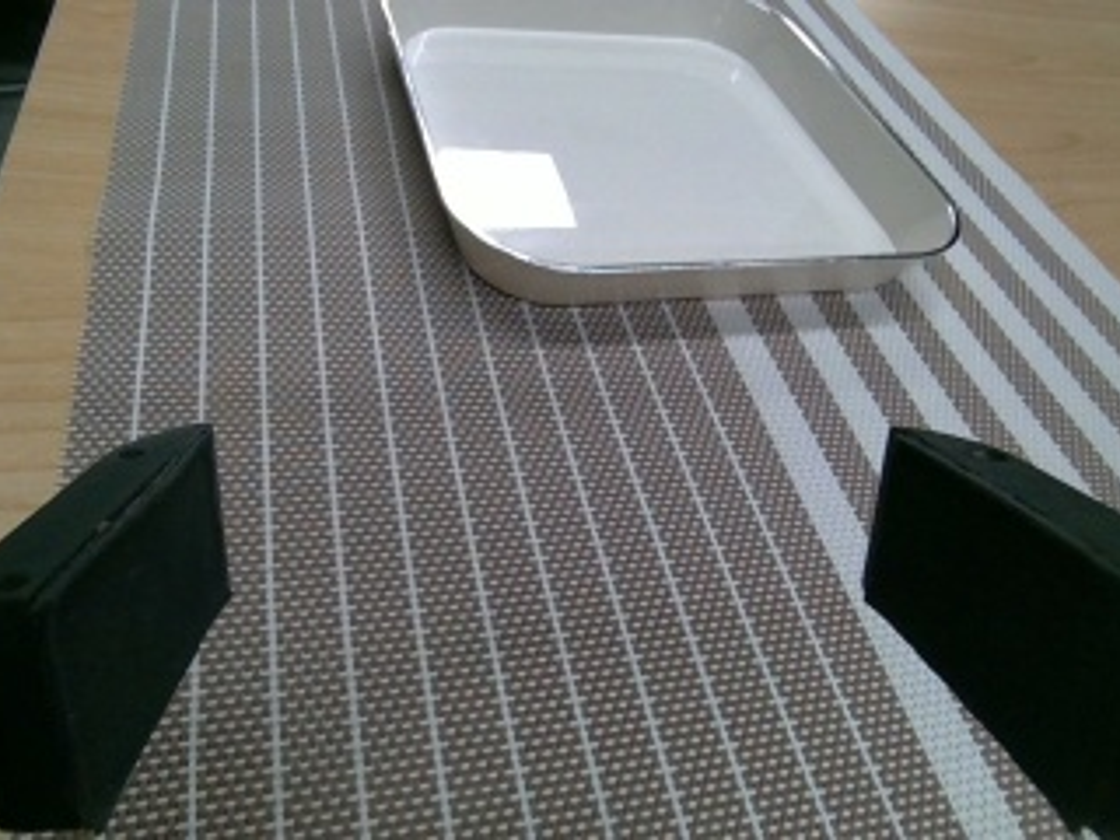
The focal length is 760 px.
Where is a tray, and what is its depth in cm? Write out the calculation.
Position in the image: (666, 162)
Edges: (428, 152), (904, 152)
Size in the image = 904 − 428 = 476 px
True size ≈ 14.6 cm
Depth = focal length × true size ÷ size in the image = 760 × 14.6 ÷ 476 = 23.3 cm
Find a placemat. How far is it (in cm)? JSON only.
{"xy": [547, 638], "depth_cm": 13.9}
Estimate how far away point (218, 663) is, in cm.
12.7
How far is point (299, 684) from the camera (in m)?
0.13
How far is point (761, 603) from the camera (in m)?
0.15
